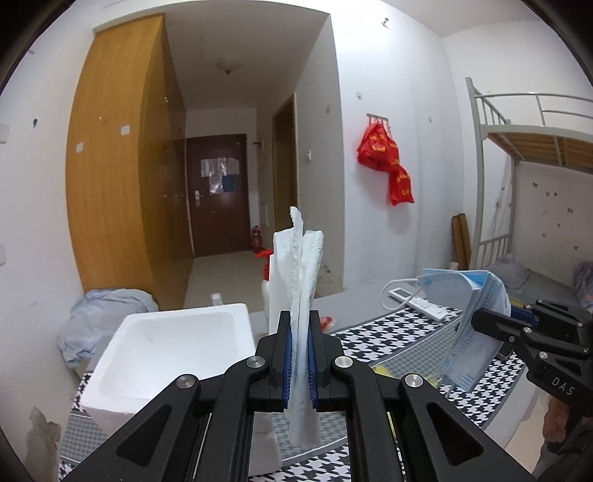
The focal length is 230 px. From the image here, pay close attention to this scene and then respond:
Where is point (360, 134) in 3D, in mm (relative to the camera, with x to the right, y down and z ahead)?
(418, -824, 1330)

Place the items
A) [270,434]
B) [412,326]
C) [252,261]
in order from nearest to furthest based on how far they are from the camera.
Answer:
1. [270,434]
2. [412,326]
3. [252,261]

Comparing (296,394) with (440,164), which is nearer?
(296,394)

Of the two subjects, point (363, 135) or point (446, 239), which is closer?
point (363, 135)

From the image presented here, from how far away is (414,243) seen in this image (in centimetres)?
176.0

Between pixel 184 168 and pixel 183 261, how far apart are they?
1.666 meters

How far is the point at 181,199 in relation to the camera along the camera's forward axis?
2.817 m

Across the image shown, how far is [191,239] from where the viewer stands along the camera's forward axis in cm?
353.3

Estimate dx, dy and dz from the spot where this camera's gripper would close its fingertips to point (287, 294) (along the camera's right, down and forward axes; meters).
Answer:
(-0.006, -0.015, -0.006)

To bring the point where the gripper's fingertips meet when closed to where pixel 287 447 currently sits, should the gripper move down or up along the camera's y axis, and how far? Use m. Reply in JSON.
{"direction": "down", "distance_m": 0.214}

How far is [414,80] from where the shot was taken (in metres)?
1.362

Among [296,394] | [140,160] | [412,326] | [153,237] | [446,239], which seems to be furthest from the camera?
[446,239]

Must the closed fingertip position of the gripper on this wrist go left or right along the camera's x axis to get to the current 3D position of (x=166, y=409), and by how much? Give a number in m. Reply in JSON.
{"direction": "left", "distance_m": 0.042}

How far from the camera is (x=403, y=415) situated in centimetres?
5.7

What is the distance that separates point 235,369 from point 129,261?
1450mm

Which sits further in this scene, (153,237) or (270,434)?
(153,237)

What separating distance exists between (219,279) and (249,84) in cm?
264.2

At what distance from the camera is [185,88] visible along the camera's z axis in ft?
6.873

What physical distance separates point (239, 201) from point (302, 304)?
3.840 meters

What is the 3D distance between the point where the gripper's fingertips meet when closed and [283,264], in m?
0.032

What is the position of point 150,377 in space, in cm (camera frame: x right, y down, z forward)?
(-19.6, 15.8, 22.5)

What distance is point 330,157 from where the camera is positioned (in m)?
1.491

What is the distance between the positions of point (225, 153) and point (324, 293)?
9.486 ft

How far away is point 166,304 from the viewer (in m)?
1.417

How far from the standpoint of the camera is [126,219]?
1.052 meters

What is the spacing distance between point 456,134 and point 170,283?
3083 mm

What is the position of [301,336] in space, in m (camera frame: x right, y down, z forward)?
(0.001, 0.036, 0.100)
